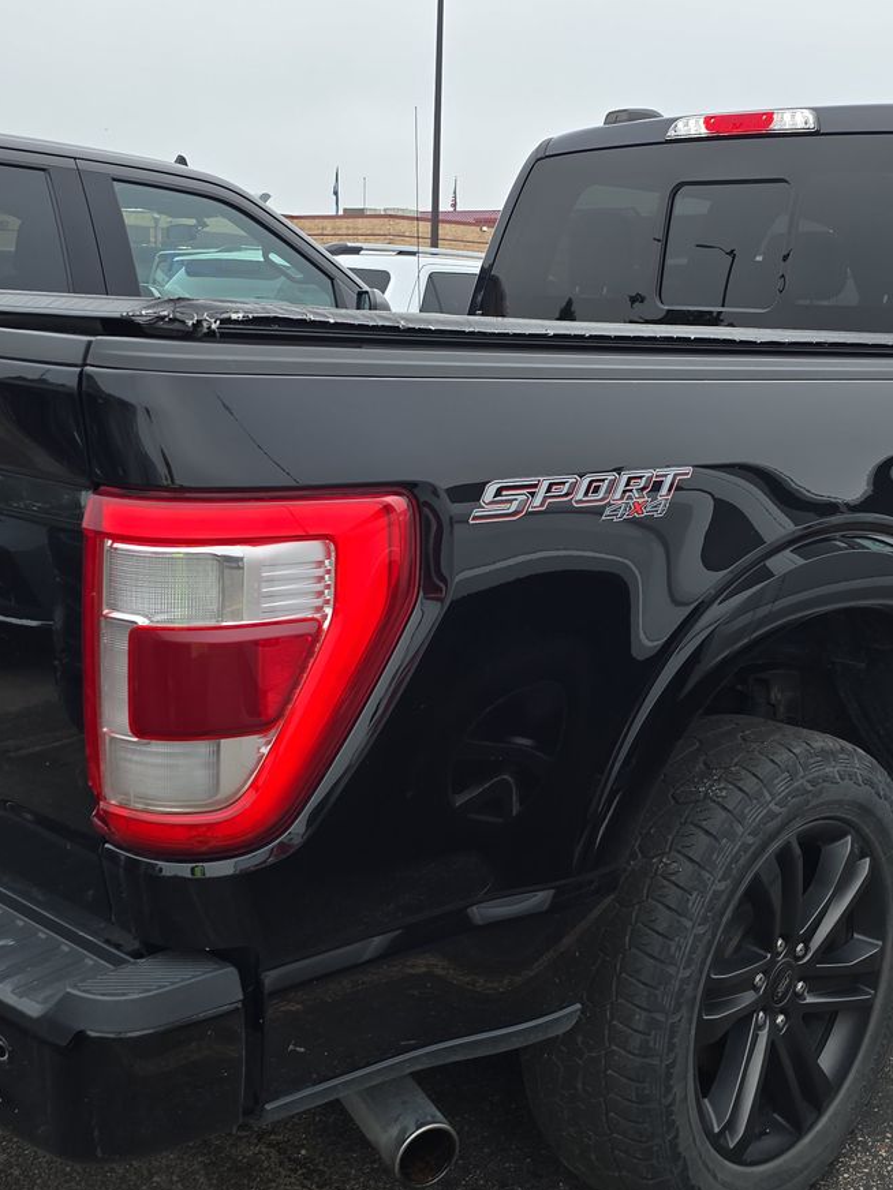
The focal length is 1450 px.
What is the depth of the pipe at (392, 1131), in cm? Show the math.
Edge pixels: (368, 1085), (437, 1181)
Real span ~ 15.6 cm
Apparent span = sqrt((437 - 368)**2 + (1181 - 1085)**2) = 118 px
Depth = focal length * real span / apparent span = 1450 * 15.6 / 118 = 191.7 cm
